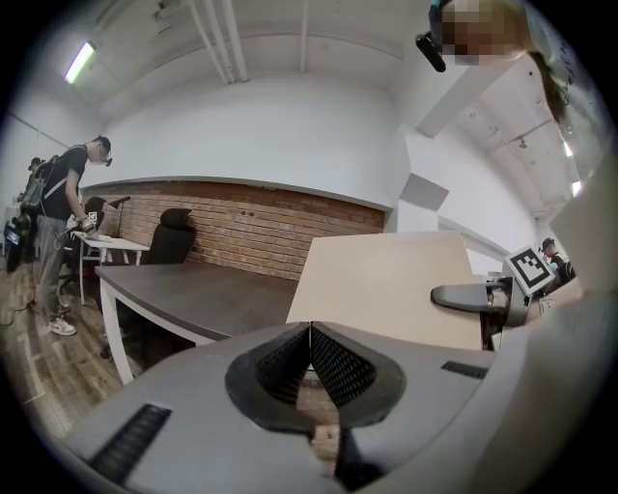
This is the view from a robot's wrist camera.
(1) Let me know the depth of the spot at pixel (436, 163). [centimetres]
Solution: 85.9 cm.
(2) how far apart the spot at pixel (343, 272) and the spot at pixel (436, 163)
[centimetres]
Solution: 134.4 cm.
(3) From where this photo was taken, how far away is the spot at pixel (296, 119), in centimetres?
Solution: 104.3 cm.
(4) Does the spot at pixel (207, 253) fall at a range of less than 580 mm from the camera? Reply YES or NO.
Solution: NO.
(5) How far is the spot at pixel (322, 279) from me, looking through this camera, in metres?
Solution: 0.273 m.
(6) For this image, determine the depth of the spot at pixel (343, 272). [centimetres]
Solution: 26.1 cm.
